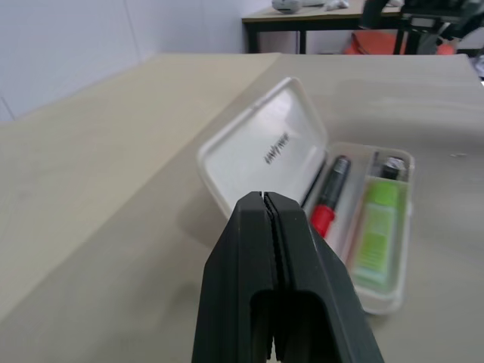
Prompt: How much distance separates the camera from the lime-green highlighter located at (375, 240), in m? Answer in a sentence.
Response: The camera sees the lime-green highlighter located at (375, 240) at a depth of 0.219 m.

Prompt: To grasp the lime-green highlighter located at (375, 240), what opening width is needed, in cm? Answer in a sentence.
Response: The width of the lime-green highlighter located at (375, 240) is 2.7 cm.

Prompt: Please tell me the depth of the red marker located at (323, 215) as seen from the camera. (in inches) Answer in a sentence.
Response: The red marker located at (323, 215) appears at a camera distance of 9.2 in.

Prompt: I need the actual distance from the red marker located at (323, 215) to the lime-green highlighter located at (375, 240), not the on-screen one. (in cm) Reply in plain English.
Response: Straight-line distance, the red marker located at (323, 215) to the lime-green highlighter located at (375, 240): 4.1 cm.

